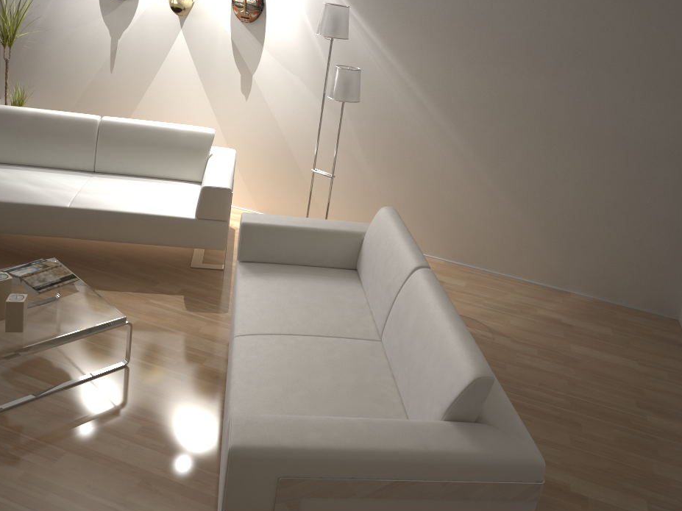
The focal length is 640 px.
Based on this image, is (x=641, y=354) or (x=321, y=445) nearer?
(x=321, y=445)

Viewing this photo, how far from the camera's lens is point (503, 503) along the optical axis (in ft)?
6.45

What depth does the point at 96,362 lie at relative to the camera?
9.88 ft

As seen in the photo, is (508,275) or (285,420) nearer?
(285,420)

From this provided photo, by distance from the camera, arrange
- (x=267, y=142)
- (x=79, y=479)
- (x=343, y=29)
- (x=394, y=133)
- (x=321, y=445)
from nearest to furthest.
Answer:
1. (x=321, y=445)
2. (x=79, y=479)
3. (x=343, y=29)
4. (x=394, y=133)
5. (x=267, y=142)

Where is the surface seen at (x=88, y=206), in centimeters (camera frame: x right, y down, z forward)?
(-142, -27, 363)

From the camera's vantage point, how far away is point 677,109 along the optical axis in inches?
152

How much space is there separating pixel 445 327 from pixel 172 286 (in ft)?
6.58

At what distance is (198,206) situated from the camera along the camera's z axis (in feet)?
12.1

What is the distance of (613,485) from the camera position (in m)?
2.77

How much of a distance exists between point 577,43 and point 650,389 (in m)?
2.05

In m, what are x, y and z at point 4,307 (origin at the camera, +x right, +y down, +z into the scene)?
(-1.38, 0.21, 2.73)

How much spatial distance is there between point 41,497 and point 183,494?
1.51ft

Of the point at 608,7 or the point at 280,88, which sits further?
the point at 280,88

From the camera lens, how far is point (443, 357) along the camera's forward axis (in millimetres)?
2146

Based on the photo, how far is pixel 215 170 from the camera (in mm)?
3926

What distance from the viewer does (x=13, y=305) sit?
263 cm

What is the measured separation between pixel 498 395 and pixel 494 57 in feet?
8.59

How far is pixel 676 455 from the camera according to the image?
3.01 m

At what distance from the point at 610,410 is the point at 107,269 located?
279cm

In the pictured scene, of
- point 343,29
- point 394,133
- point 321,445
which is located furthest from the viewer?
point 394,133

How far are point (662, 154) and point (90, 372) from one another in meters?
3.47

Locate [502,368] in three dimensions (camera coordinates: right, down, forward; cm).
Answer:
(83, 57, 346)
